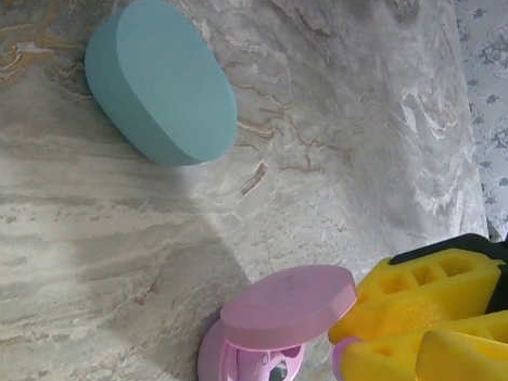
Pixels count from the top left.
**Question:** Give the fingertip-relative position of the closed blue oval case at (161, 80), gripper frame.
A. 13 millimetres left, 47 millimetres down and 68 millimetres forward
B. 13 millimetres left, 47 millimetres up and 68 millimetres forward
**Answer:** B

